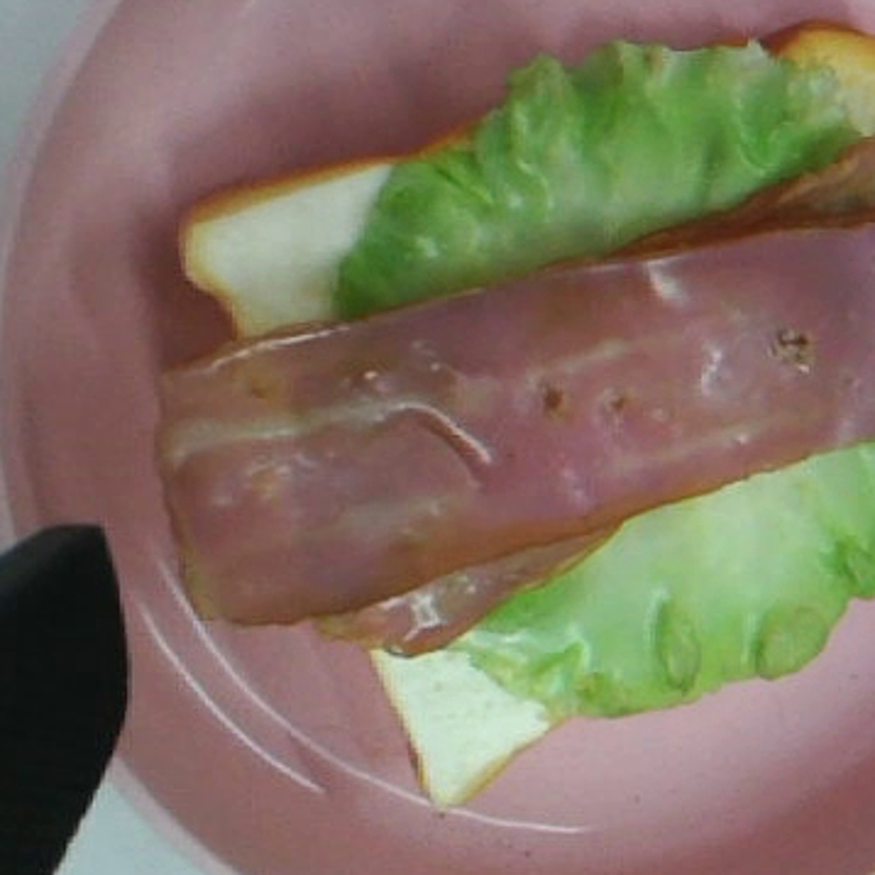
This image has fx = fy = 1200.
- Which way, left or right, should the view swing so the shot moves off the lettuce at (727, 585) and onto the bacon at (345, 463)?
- Left
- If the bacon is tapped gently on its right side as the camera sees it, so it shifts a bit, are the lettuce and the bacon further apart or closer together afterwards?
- Further apart
